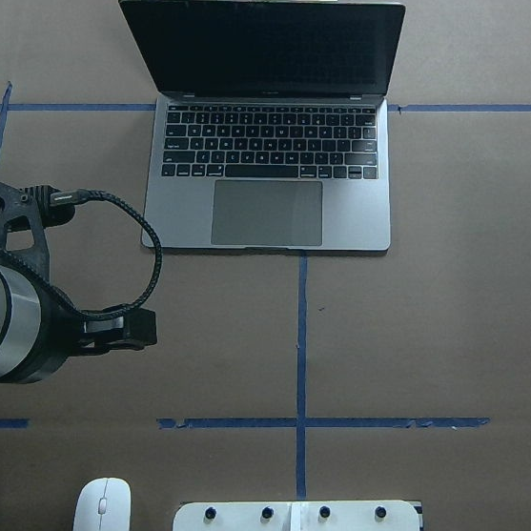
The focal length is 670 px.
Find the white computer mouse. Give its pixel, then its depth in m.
(103, 502), 0.705 m
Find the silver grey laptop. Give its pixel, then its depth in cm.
(271, 127), 87.7 cm
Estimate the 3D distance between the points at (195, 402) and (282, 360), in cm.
10.9
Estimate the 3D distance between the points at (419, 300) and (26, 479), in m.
0.486
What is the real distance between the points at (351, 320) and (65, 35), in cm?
55.8
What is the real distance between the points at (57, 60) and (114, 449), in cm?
51.7
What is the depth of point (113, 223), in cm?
83.4
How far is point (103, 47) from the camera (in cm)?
93.1
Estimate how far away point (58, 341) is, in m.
0.465
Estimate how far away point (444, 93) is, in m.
0.904
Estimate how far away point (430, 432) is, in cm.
75.7
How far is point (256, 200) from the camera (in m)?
0.836
